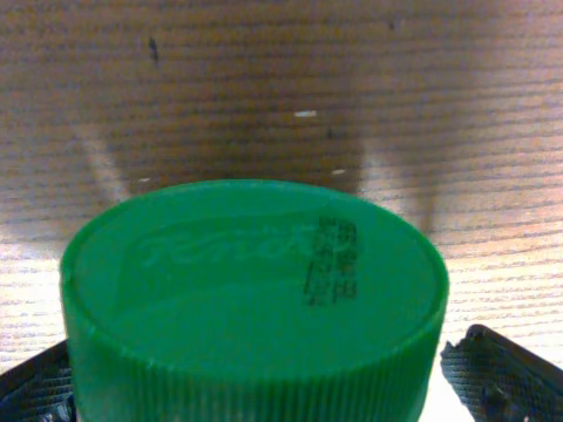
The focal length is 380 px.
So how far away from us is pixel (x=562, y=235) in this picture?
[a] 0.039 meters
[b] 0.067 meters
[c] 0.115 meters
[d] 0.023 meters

[c] 0.115 meters

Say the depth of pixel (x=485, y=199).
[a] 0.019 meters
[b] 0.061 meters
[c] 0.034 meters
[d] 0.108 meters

[d] 0.108 meters

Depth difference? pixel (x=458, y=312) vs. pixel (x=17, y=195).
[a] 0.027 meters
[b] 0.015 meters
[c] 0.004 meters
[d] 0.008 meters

[a] 0.027 meters

